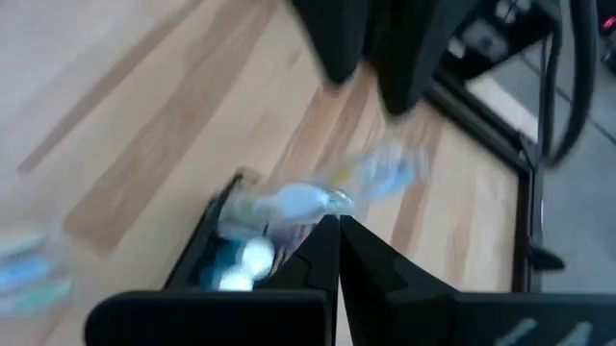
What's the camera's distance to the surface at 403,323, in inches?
2.0 in
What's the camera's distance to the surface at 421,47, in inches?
4.4 in
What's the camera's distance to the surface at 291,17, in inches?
17.2 in
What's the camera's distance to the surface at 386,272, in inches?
2.6 in
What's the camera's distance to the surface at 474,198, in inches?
19.5 in
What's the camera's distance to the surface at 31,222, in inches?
9.8 in
